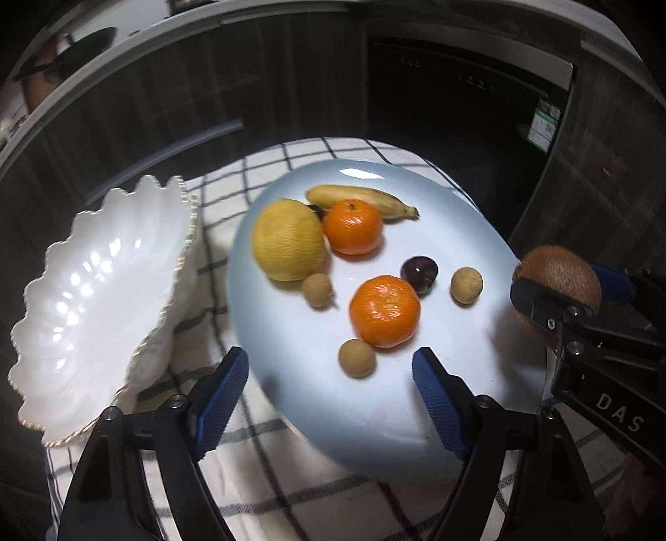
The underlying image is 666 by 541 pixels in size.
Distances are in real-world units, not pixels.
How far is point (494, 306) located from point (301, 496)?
0.639 ft

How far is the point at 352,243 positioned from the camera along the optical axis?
194 mm

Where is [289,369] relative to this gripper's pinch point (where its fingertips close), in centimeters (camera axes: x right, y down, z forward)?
(-2.6, 2.1, 2.7)

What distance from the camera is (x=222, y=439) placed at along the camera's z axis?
13.8 cm

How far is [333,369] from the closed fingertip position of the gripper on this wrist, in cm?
3.9

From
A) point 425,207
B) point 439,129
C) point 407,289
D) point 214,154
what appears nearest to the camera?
point 407,289

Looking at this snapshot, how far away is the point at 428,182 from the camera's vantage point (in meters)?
0.237

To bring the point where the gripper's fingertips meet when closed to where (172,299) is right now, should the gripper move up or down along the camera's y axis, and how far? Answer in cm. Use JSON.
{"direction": "up", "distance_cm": 2.5}

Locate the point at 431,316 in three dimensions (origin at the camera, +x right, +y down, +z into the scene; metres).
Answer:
(0.075, 0.025, 0.178)

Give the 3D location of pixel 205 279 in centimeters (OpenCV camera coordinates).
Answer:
(-11.4, -0.3, 21.6)

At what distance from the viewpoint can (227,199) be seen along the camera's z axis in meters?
0.281

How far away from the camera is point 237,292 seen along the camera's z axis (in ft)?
0.594

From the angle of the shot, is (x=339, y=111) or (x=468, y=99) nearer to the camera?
(x=468, y=99)

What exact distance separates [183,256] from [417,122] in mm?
650

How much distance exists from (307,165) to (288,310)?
6.69 inches

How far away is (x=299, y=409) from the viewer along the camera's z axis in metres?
0.136

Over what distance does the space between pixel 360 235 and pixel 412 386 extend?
0.378 feet

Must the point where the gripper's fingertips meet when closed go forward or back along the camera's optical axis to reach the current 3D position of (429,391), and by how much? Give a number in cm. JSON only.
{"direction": "back", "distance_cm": 4.0}

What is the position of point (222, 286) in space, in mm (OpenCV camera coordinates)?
(-94, 4, 210)

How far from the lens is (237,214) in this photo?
25.7cm

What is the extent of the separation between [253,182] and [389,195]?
0.174 m

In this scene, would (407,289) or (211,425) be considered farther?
(407,289)

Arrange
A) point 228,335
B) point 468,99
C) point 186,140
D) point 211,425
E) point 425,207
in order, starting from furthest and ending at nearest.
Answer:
point 186,140 → point 468,99 → point 425,207 → point 228,335 → point 211,425

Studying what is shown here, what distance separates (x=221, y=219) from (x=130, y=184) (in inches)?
25.54

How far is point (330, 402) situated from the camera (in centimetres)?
14.7

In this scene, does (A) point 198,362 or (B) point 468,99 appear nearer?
(A) point 198,362

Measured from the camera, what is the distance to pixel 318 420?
13.3 cm
